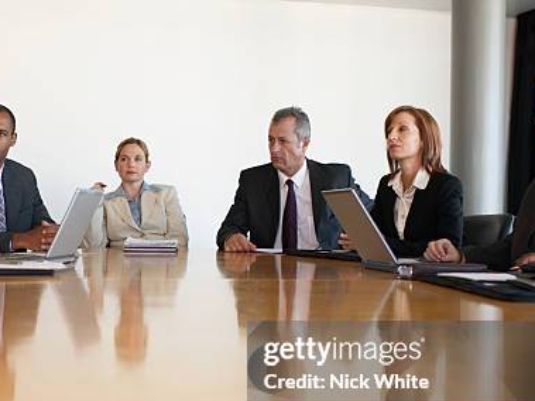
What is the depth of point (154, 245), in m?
3.682
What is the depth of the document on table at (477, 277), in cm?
178.5
